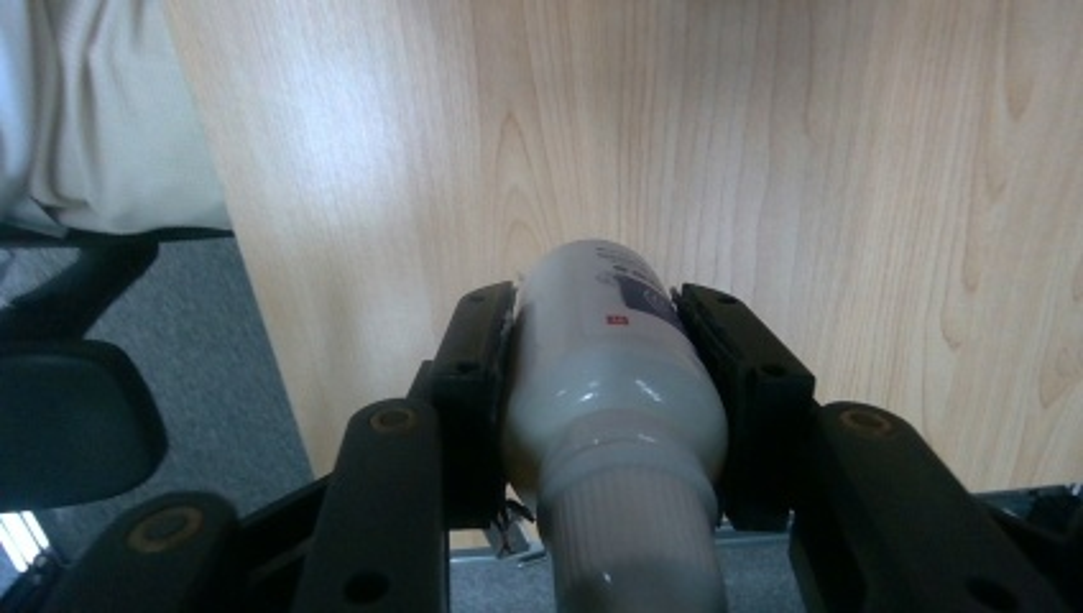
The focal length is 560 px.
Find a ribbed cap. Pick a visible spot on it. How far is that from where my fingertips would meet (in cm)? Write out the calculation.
Where the fingertips would meet: at (584, 338), depth ≈ 11.2 cm
Ribbed cap: at (629, 507), depth ≈ 6.1 cm
Forward = object depth − fingertip depth = 6.1 − 11.2 = -5.1 cm
Right of the fingertips ≈ 0.1 cm
Down from the fingertips ≈ 1.5 cm
Total distance = √(forward² + right² + down²) = √((-5.1)² + 0.1² + 1.5²) = 5.3 cm
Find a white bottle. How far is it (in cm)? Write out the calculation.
Position in the image: (614, 415)
Opposite edges: (504, 426), (724, 426)
Apparent span = 724 − 504 = 220 px
True span ≈ 3.0 cm
Distance from the camera = focal length × true span ÷ apparent span = 560 × 3.0 ÷ 220 = 7.6 cm
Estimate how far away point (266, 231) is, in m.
0.245
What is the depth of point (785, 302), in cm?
27.6
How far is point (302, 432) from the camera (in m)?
0.290
